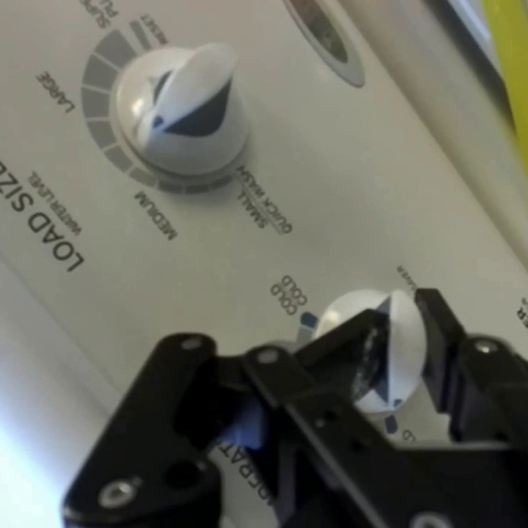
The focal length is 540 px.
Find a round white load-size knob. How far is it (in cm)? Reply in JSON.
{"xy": [177, 103], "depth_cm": 13.9}
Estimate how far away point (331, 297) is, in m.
0.175
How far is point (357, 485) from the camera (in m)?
0.081
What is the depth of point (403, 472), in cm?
7.8
